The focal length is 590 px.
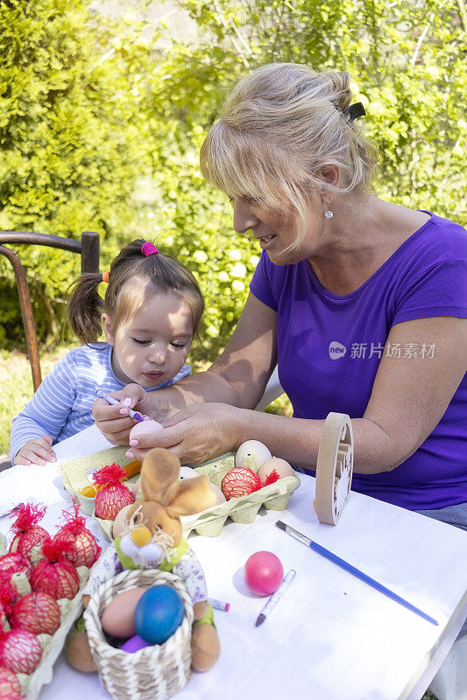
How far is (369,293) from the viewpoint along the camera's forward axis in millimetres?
1451

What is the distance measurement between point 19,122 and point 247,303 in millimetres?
2312

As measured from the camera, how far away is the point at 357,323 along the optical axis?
4.81 ft

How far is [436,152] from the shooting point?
11.1 ft

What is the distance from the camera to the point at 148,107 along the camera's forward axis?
385 cm

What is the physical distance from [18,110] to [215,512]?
3.02m

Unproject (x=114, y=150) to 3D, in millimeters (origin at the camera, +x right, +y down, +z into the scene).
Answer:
(-748, -1256, 3715)

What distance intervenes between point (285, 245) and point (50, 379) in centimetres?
84

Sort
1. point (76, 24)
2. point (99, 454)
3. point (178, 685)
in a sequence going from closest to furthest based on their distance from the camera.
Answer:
point (178, 685) < point (99, 454) < point (76, 24)

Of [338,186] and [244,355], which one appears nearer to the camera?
[338,186]

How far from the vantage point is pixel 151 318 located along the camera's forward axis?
1659 mm

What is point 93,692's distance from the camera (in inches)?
29.1

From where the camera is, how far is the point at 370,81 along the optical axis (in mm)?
3314

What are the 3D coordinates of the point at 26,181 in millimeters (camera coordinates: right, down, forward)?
(-1218, -994, 3488)

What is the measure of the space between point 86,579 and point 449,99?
10.3 ft

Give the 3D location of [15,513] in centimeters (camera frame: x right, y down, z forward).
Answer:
(-38, 28, 102)

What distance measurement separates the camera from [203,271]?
326 cm

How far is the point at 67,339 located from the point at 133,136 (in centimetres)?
141

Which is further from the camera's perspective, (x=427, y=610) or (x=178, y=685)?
(x=427, y=610)

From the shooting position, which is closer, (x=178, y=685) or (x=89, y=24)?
(x=178, y=685)

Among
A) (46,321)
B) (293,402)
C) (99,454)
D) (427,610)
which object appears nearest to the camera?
(427,610)

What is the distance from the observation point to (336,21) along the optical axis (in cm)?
323

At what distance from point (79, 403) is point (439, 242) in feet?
3.61
